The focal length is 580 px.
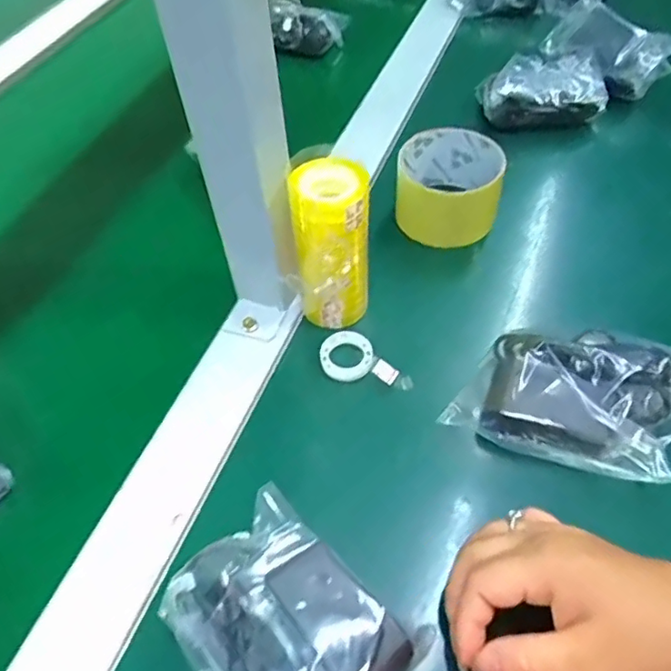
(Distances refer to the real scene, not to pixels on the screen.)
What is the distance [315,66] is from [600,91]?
1.042 feet

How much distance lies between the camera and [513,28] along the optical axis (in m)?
0.68

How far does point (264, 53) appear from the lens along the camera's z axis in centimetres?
30.6

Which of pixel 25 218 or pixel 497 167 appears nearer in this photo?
pixel 497 167

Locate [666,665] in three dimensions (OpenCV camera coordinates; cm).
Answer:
(13.3, 13.2, 23.4)

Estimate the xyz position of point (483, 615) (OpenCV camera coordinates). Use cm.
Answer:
(6.8, 12.8, 26.7)

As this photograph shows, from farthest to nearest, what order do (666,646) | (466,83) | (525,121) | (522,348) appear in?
(466,83) → (525,121) → (522,348) → (666,646)

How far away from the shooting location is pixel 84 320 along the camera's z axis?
0.56 metres

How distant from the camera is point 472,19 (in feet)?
2.26

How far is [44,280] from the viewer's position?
55.5 cm

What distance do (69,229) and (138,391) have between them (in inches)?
6.56

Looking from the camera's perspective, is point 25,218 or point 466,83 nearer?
point 25,218

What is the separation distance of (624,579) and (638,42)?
50.9 cm

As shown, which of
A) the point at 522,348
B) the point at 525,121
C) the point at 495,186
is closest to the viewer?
the point at 522,348

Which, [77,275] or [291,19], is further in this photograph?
[291,19]

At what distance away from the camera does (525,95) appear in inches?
20.62

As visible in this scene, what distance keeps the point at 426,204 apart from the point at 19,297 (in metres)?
0.39

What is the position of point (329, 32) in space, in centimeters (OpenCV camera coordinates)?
(-0.7, -34.5, 66.4)

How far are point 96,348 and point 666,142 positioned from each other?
1.926 feet

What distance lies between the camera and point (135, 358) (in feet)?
1.85

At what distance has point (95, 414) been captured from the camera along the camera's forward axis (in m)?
0.57

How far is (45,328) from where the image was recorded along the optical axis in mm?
558

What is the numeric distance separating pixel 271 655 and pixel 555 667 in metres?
0.13
